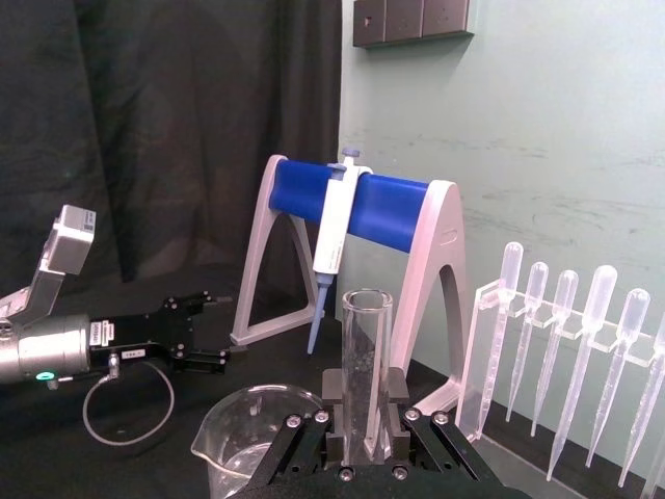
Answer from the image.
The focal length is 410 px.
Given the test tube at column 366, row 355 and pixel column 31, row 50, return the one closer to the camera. the test tube at column 366, row 355
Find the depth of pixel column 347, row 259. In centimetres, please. about 109.9 cm
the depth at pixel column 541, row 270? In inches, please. about 13.1 in
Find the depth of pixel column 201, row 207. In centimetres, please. about 88.5 cm
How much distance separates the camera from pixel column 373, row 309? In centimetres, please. about 13.4 cm
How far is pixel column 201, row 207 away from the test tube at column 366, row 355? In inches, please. about 32.1 in
